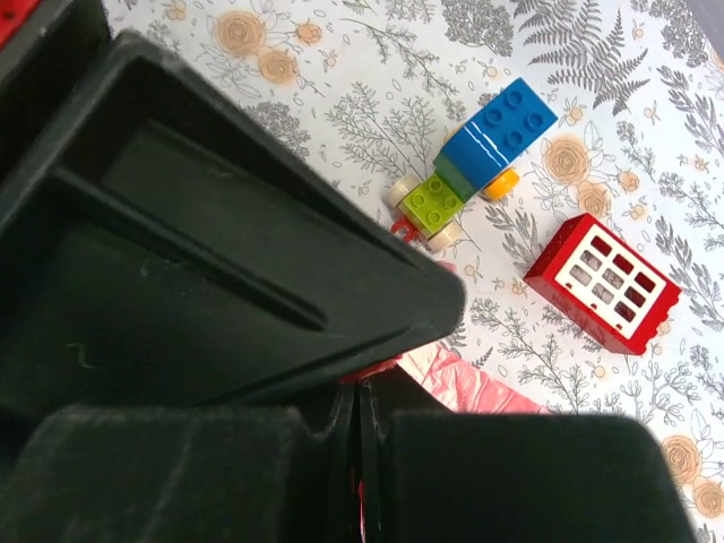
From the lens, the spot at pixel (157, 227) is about 7.0 cm away.
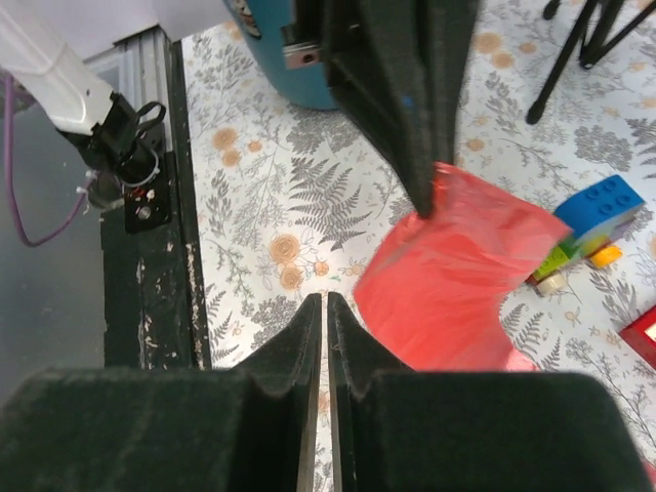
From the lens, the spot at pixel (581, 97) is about 50.5 cm away.
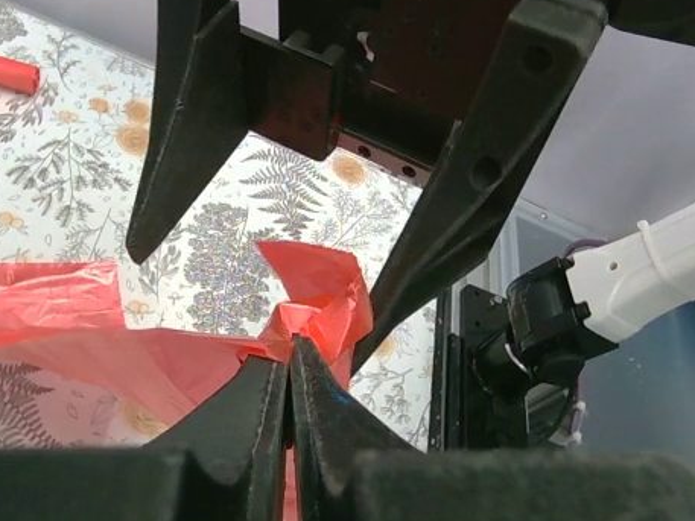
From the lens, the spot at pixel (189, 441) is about 7.8 cm away.
